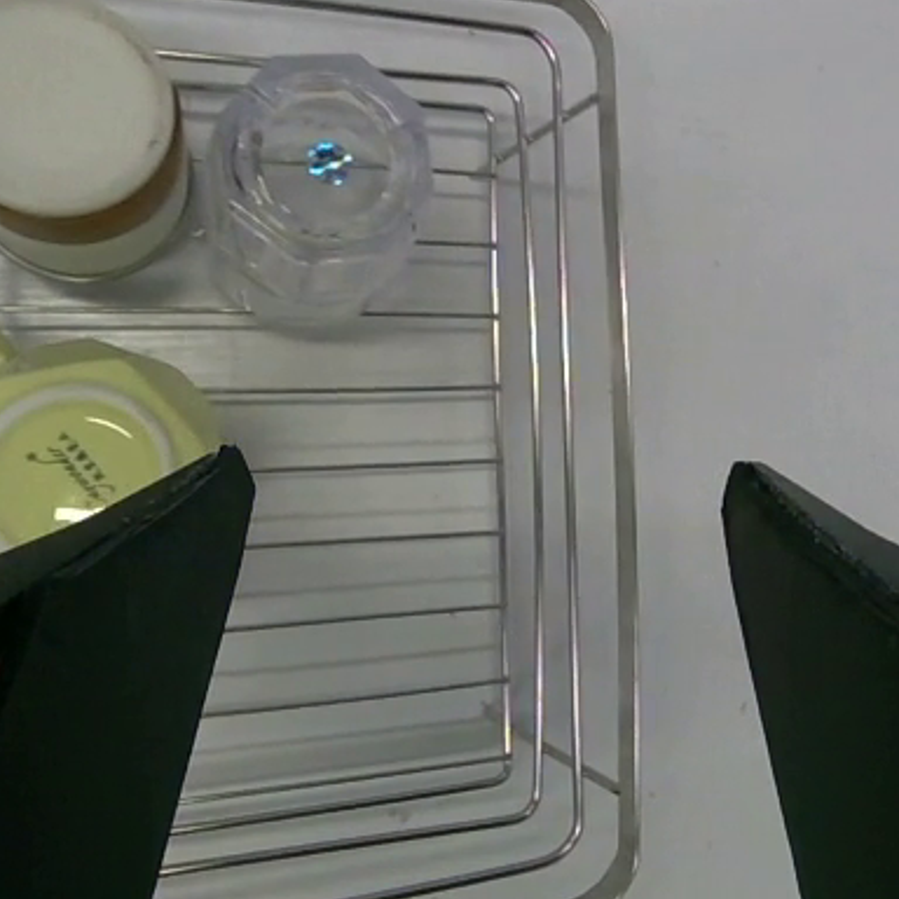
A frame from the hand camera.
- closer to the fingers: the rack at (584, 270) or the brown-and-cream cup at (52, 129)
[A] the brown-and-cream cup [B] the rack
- A
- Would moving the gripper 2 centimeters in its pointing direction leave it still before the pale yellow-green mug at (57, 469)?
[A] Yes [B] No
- A
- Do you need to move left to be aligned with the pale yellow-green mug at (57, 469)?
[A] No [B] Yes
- B
